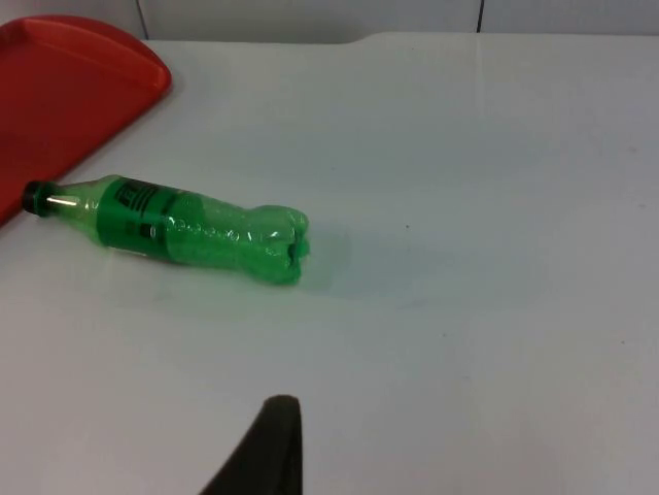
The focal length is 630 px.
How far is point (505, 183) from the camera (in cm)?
55.8
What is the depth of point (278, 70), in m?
0.690
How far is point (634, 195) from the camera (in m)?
0.541
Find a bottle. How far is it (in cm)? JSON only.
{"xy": [177, 226], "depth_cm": 46.7}
